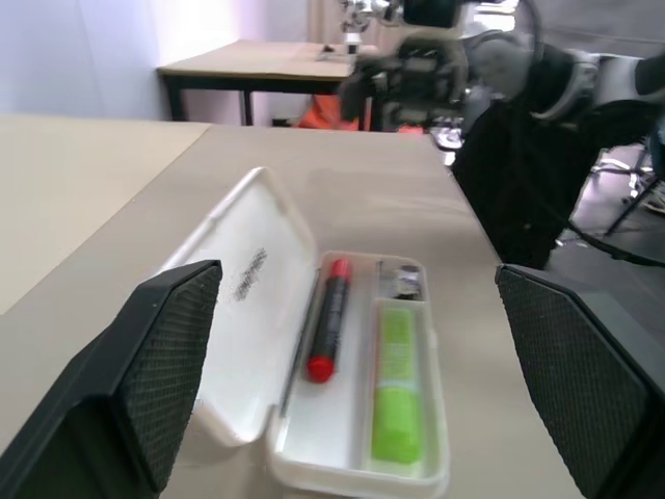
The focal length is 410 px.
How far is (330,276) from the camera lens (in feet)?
1.07

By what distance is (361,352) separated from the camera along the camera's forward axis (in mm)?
261

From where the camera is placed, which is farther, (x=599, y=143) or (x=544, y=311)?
(x=599, y=143)

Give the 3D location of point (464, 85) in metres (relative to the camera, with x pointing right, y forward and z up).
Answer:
(0.097, 0.298, 0.121)

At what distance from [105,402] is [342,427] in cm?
17.7

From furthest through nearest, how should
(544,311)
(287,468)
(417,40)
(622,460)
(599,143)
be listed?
(599,143)
(417,40)
(287,468)
(544,311)
(622,460)

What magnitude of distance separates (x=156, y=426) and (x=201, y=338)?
25 mm

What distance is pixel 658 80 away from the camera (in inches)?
13.07

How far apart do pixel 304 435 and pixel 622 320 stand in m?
0.17

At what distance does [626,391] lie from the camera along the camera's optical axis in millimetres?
60

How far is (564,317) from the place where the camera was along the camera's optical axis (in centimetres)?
7.5

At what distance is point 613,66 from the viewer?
0.35m

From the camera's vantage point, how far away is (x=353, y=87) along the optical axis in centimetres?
30.8

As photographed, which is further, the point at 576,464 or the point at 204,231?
the point at 204,231

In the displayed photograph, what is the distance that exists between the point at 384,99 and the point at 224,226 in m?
0.16

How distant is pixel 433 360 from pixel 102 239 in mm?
315

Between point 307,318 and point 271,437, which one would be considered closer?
point 271,437

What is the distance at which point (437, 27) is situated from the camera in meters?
0.28

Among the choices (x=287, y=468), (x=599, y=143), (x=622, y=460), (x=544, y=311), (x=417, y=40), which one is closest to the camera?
(x=622, y=460)

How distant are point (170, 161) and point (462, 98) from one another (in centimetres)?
41.0

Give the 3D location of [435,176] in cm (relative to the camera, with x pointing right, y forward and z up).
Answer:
(14.2, 55.9, 10.2)

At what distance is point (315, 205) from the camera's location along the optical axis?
458mm

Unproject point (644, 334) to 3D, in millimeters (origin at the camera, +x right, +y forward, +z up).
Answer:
(50, 65, -13)
